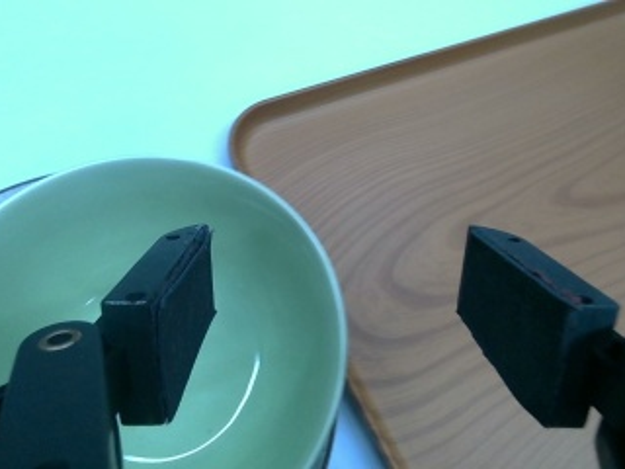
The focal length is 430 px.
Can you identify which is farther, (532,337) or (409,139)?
(409,139)

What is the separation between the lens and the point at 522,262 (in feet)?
0.275

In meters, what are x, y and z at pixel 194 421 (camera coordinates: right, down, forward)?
(-0.047, 0.073, 0.165)

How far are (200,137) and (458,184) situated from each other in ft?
0.490

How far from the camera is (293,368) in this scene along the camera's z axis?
0.157 m

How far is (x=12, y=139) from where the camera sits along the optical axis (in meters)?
0.218

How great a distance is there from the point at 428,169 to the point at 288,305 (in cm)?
13.4

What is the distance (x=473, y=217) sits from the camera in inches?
9.35

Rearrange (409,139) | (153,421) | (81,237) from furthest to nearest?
(409,139) → (81,237) → (153,421)

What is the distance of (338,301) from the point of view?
133mm

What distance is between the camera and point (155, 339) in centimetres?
7.0

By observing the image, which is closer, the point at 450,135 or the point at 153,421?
the point at 153,421

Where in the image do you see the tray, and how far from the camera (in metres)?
[491, 147], 0.264 metres

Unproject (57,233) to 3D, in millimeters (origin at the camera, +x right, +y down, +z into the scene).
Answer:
(-90, 0, 146)

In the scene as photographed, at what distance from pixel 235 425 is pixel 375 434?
0.188 feet

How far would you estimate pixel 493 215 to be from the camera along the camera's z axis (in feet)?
0.787

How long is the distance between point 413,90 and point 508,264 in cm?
21.7

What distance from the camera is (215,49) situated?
270 mm

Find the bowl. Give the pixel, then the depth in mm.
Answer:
(81, 243), 153 mm
